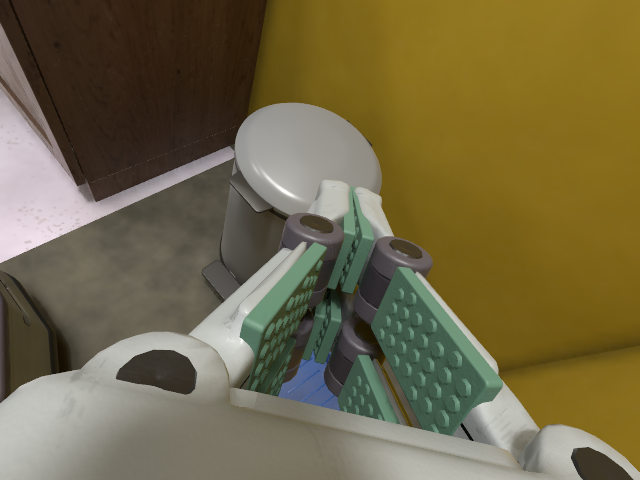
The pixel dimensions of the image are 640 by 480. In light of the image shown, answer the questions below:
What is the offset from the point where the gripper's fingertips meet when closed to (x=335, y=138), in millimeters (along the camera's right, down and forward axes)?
(20, -171, 409)

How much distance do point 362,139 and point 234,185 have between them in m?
0.242

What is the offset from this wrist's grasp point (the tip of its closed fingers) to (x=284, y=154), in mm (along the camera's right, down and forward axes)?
(-57, -133, 363)

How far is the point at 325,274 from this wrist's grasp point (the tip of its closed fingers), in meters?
0.043

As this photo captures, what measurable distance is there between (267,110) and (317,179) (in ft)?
0.505

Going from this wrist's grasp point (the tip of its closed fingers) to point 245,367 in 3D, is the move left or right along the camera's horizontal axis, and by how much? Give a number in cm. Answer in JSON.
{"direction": "left", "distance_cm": 1.6}

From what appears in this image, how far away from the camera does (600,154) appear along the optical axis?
430mm

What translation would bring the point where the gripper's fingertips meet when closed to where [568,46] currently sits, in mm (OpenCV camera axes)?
(292, -238, 269)

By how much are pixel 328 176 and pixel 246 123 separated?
0.519ft

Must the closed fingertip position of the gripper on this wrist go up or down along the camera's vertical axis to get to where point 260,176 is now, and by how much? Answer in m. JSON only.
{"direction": "up", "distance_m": 0.098}

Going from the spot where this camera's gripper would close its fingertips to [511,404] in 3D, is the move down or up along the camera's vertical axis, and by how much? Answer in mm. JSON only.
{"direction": "down", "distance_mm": 21}

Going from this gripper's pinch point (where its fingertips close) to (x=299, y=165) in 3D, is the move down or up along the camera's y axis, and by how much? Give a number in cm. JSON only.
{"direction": "up", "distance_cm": 11.6}

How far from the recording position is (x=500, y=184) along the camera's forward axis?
21.13 inches

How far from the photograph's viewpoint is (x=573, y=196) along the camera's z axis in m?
0.475

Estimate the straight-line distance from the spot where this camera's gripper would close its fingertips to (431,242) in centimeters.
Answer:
61.1

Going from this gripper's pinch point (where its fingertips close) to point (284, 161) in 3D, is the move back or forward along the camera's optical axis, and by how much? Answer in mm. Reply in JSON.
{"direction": "forward", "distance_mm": 359}

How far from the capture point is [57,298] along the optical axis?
647 mm

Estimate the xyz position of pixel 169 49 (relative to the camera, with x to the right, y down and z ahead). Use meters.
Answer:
(-0.269, -0.341, 0.597)

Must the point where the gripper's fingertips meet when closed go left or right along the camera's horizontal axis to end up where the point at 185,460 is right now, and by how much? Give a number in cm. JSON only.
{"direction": "left", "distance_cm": 1.7}

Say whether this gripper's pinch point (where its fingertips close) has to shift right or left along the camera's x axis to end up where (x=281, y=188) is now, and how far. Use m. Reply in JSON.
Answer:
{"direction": "left", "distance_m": 0.060}
